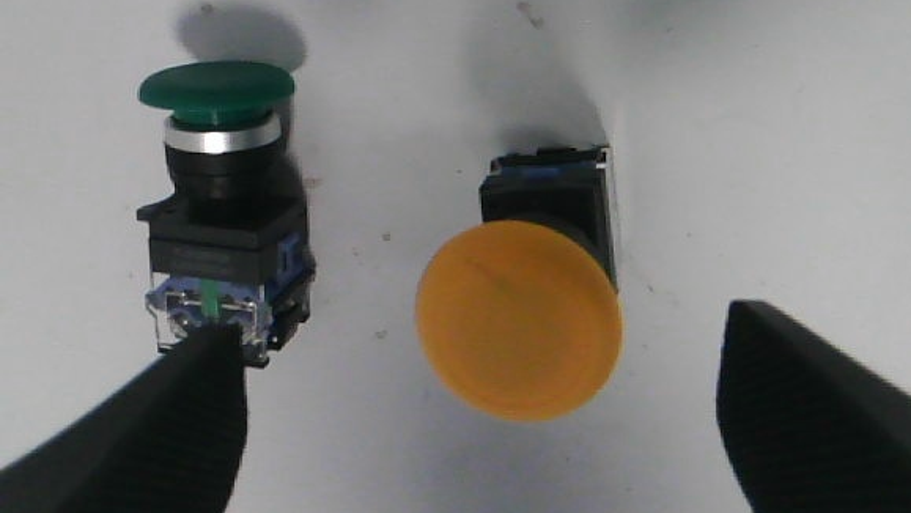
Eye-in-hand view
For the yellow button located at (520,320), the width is 4 centimetres.
